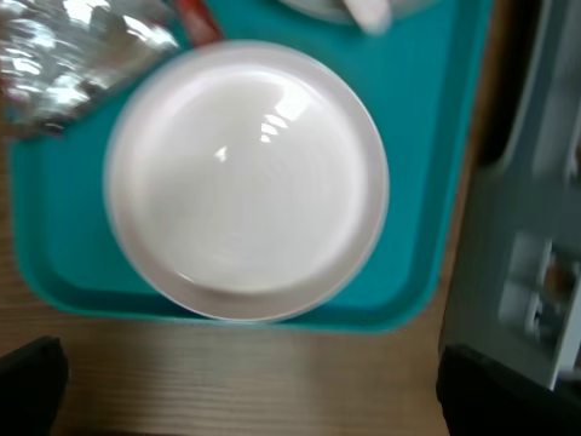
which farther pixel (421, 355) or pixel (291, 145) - Pixel (421, 355).
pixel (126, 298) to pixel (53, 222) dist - 77 mm.
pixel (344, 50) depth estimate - 268 mm.
